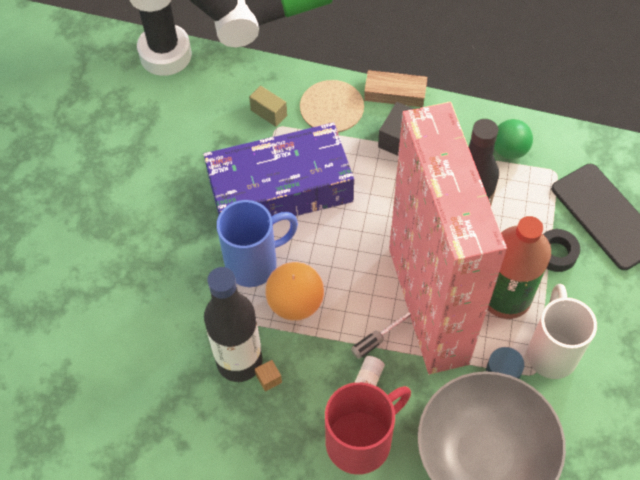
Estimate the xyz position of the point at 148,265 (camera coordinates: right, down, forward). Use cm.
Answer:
(-23.3, 3.5, 132.9)

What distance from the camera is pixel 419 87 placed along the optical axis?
144.2cm

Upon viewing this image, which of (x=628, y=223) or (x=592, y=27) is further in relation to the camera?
(x=592, y=27)

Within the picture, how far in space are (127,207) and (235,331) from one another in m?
0.344

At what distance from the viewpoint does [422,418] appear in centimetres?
116.3

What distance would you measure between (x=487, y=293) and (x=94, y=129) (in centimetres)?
67.5

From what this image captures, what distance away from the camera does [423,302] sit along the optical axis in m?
1.177

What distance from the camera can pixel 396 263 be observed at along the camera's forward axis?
4.269ft

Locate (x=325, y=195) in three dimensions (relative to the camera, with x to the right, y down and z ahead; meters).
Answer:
(0.008, -0.061, 1.335)

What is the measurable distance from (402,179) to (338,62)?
155.7 cm

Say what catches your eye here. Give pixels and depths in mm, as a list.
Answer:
- bowl (490, 431): 1205 mm
- box (284, 172): 1325 mm

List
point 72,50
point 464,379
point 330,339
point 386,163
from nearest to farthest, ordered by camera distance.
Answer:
point 464,379 < point 330,339 < point 386,163 < point 72,50

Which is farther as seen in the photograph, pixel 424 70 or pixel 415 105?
pixel 424 70

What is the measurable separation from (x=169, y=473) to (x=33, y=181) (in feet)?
1.575

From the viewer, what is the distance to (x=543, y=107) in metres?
2.563

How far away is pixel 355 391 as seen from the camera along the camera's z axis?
1154mm

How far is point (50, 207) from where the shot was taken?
4.515 ft

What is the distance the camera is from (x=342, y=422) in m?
1.213
